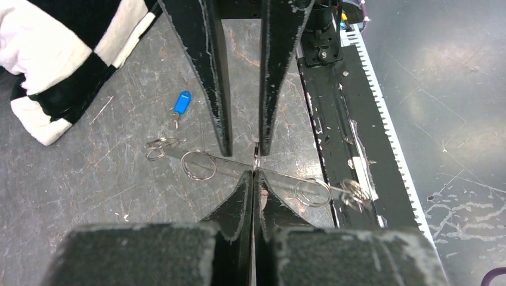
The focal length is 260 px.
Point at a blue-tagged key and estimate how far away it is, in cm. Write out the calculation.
Position in the image: (185, 95)
Endpoints: (175, 119), (188, 91)
Apparent span = √((188 - 175)² + (119 - 91)²) = 31 px
Physical span ≈ 6.0 cm
Depth = focal length · physical span / apparent span = 260 · 6.0 / 31 = 50.3 cm
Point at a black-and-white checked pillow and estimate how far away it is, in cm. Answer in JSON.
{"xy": [69, 40], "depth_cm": 41.8}
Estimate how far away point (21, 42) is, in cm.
39.9
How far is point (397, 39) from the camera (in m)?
0.485
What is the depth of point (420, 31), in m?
0.485
